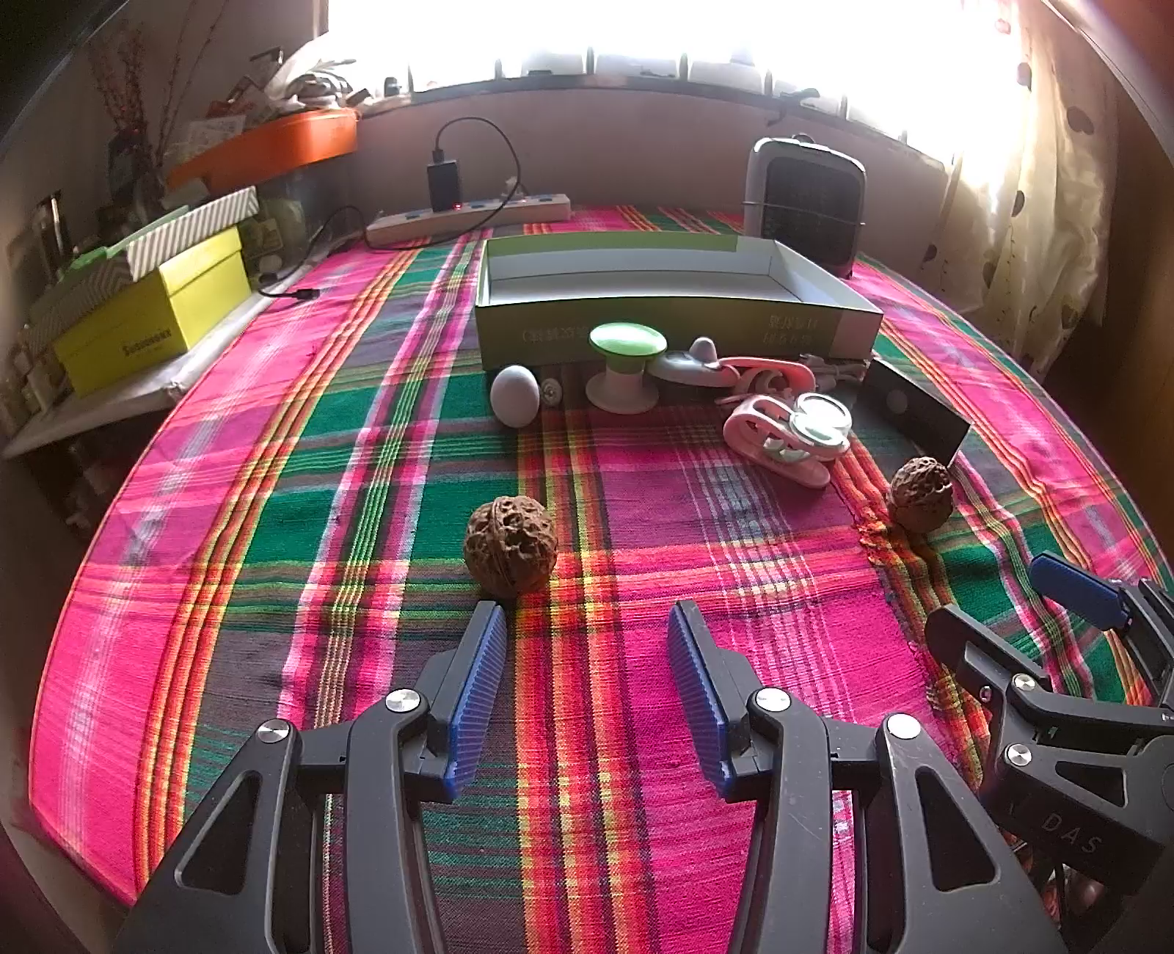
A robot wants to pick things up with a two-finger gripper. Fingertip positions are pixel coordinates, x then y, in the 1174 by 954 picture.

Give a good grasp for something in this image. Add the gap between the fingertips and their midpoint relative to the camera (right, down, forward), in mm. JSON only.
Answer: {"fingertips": [[460, 411], [575, 411]], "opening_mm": 50, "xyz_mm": [-30, -37, 188]}

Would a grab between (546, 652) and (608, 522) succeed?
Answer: No

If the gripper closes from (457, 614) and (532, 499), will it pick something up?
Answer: Yes

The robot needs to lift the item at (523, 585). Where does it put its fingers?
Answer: [[435, 577], [592, 545]]

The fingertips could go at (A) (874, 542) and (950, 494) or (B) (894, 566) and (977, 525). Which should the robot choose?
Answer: A

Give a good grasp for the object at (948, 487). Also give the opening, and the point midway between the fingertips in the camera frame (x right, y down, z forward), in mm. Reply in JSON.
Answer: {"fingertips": [[867, 473], [958, 549]], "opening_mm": 51, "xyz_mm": [132, 5, 148]}

